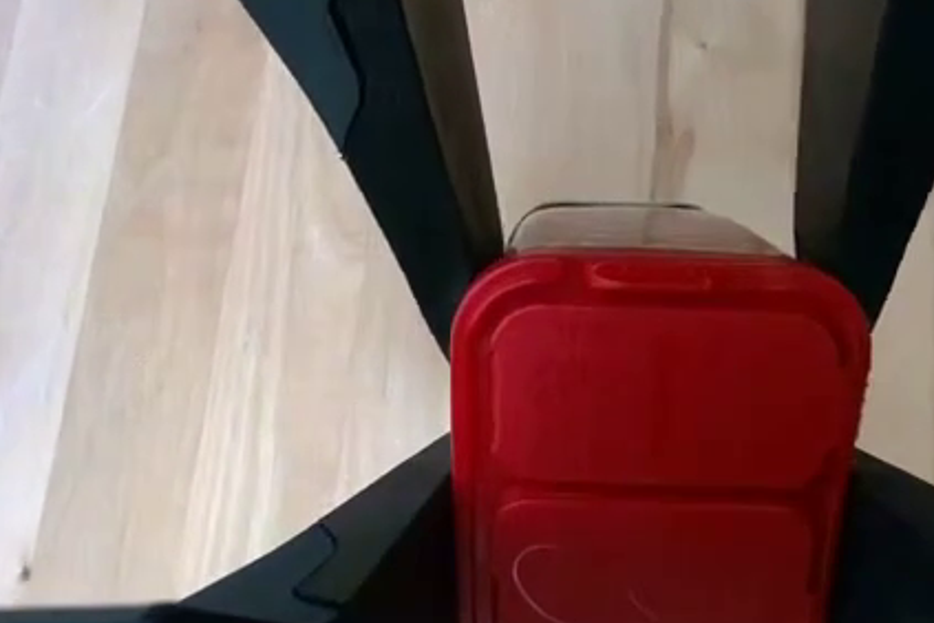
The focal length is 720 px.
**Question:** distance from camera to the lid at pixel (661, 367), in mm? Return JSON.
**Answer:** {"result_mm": 71}

